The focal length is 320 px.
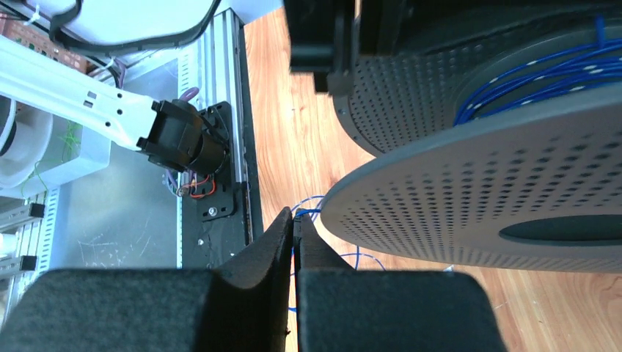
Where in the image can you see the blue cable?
(314, 210)

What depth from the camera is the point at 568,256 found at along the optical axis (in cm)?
14.7

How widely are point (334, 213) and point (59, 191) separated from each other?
0.785 m

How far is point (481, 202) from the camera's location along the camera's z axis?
0.299 feet

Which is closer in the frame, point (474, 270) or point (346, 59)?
point (346, 59)

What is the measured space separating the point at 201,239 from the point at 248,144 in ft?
0.544

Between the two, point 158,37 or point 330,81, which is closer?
point 330,81

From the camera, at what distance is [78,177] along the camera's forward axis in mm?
655

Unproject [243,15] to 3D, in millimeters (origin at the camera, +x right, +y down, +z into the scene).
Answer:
(-126, -313, 618)

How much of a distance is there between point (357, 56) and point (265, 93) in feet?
1.492

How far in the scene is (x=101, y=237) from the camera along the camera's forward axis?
0.585m

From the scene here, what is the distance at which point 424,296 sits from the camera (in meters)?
0.032

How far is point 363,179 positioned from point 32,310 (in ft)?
0.234

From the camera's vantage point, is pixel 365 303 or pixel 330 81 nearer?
pixel 365 303

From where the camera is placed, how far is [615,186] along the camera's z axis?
74 millimetres

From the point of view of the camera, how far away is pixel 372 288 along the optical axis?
3.3cm

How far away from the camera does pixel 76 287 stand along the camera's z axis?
0.032 metres

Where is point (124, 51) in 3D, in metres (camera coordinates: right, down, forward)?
(-0.390, -0.260, 0.664)
